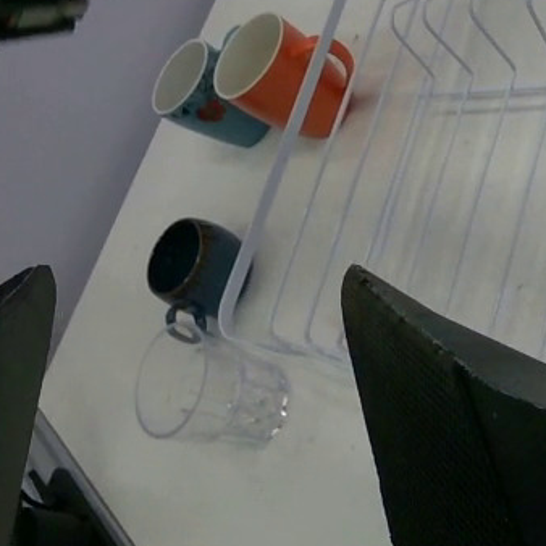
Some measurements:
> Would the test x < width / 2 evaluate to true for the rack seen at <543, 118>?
No.
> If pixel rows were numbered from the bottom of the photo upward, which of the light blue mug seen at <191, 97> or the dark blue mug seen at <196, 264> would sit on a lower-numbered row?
The dark blue mug.
